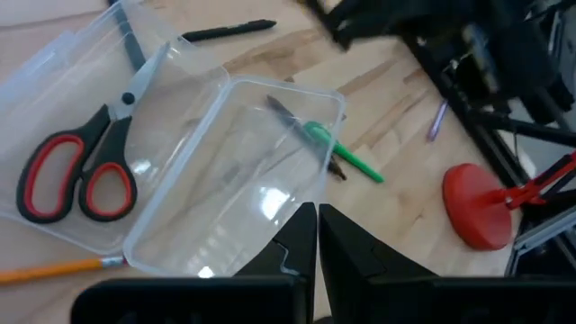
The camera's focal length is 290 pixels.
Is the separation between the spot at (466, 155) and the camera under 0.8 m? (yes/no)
Yes

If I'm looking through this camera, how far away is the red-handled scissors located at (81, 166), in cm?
About 22.7 cm

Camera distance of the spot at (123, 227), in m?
About 0.239 m

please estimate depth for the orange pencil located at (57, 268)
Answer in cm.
About 20.6 cm

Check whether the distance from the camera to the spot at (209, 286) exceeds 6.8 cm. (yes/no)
No

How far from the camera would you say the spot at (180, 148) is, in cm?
About 28.6 cm

